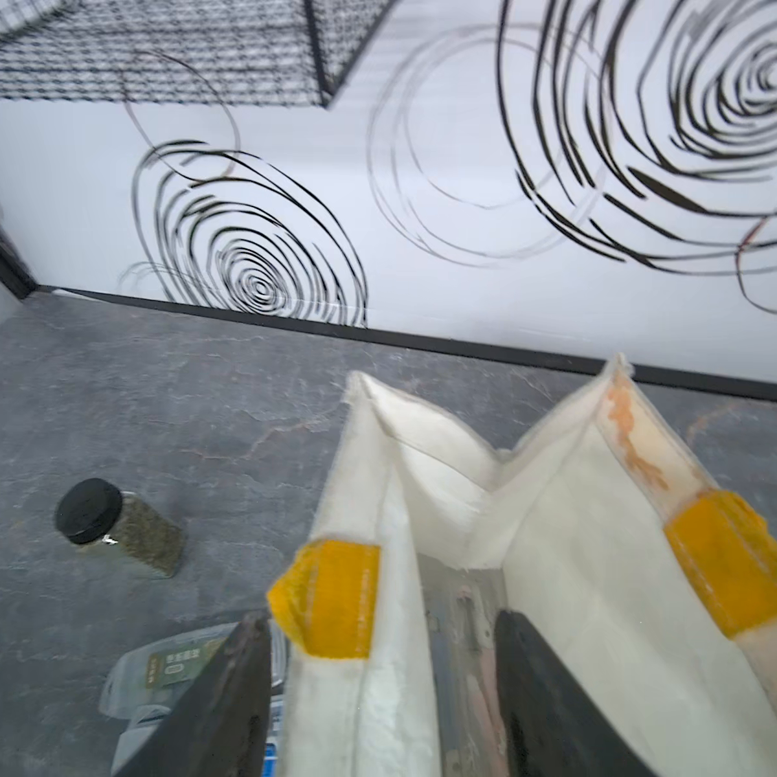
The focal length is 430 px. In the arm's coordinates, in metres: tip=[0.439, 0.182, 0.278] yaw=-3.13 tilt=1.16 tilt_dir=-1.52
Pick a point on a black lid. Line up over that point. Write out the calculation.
Black lid: pixel (87, 511)
Where the gripper would land: (410, 696)
Error right in the image ≈ -0.230 m
Error up in the image ≈ 0.112 m
Image right, in the arm's axes = (cos(yaw), sin(yaw)) = (cos(-3.13), sin(-3.13)) = (-1.000, -0.012)
Image up, in the arm's axes = (-sin(yaw), cos(yaw)) = (0.012, -1.000)
Move = error right · image right + error up · image up = -0.230 · (-1.000, -0.012) + 0.112 · (0.012, -1.000) = (0.231, -0.109) m
New position = tip + move = (0.439, 0.182) + (0.231, -0.109) = (0.670, 0.073) m
Length of the move = √(0.231² + (-0.109)²) = 0.255 m
Already lined up (within 0.02 m)? 0.255 ≥ 0.02, so no
